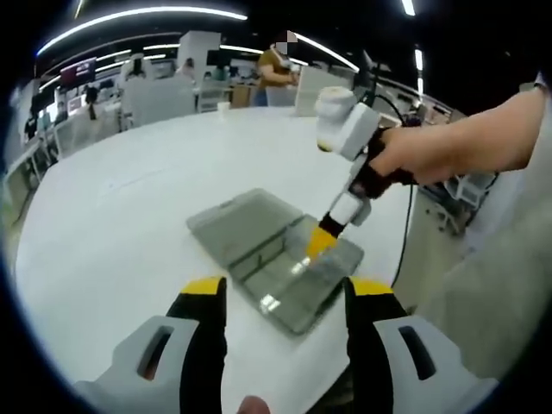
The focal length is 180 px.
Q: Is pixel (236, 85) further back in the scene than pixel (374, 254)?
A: Yep.
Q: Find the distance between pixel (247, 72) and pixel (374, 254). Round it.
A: 196 inches.
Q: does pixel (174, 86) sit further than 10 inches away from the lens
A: Yep.
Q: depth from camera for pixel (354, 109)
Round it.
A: 7 inches.
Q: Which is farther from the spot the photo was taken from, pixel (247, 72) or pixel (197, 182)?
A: Pixel (247, 72).
